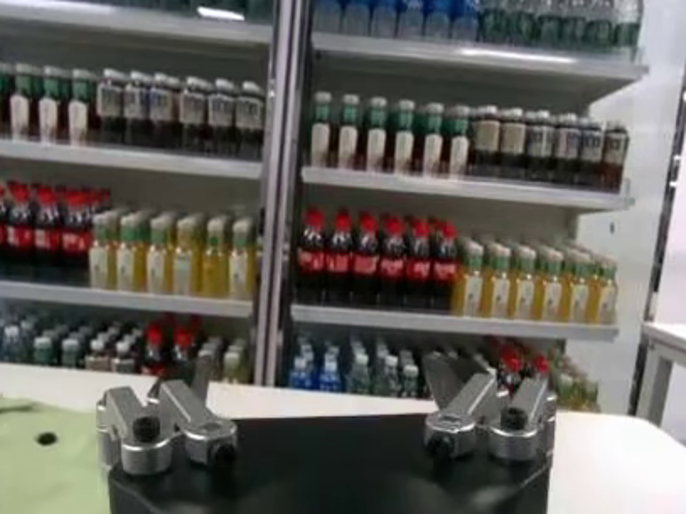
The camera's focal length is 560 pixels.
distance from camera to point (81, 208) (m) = 1.45
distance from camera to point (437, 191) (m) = 1.47
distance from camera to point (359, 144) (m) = 1.51
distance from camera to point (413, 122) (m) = 1.50
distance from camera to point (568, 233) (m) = 1.85
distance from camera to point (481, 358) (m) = 1.64
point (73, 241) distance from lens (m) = 1.43
